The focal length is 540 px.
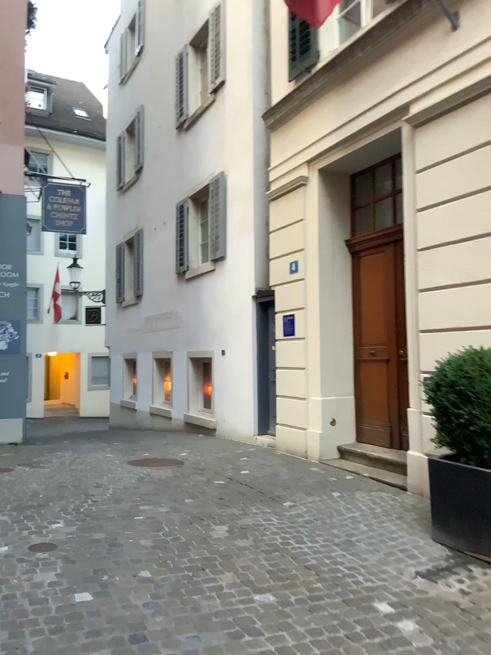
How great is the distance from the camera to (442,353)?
15.8 feet

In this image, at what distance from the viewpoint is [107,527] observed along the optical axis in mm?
3943

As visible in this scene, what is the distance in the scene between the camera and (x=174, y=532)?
393 cm

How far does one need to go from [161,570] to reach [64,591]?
0.58 m

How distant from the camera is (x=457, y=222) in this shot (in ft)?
15.4

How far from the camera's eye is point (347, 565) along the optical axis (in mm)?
3475

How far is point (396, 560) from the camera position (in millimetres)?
3588

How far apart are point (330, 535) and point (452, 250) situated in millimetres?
2597

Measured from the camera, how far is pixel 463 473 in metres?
3.67

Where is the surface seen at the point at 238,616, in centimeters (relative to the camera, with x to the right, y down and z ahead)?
(-3, 148, 273)

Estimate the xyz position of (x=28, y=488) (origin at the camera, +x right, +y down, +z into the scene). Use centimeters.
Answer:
(-197, 153, 497)

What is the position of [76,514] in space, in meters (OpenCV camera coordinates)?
(-1.29, 1.50, 4.20)

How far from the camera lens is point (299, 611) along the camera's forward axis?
2830 millimetres

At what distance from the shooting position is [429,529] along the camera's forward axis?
13.6ft
